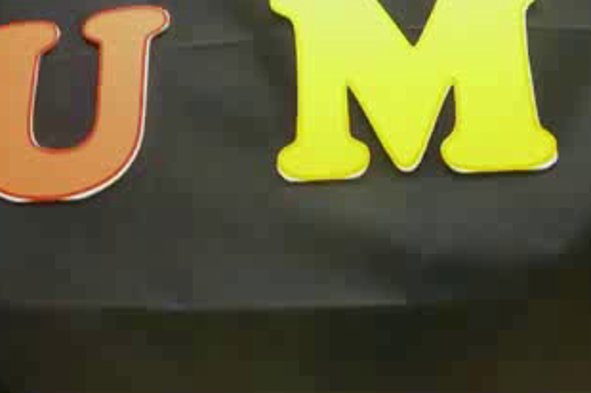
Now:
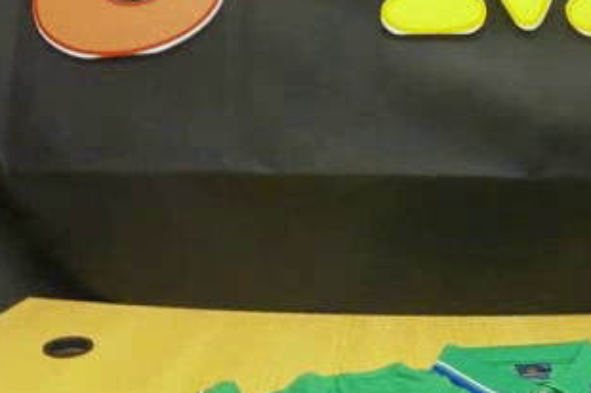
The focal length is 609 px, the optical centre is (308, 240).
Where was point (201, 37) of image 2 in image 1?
[119, 185]
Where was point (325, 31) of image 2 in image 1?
[228, 177]
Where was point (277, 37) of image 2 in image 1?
[186, 183]
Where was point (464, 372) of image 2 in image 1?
out of view
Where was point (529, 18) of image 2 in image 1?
[407, 160]
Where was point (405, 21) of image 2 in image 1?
[298, 170]
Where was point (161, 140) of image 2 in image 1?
[85, 276]
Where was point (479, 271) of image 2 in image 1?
[372, 385]
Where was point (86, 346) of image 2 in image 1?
out of view
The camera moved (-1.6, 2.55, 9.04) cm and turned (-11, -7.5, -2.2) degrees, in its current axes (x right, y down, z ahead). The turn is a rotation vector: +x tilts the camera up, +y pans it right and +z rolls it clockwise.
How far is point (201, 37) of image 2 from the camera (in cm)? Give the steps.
Match in image 1: (119, 185)
Lens distortion: too large to triangulate
Depth by eye: about 63.3 cm
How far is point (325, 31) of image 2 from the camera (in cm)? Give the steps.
Match in image 1: (228, 177)
Lens distortion: too large to triangulate
Depth by eye: about 61.0 cm
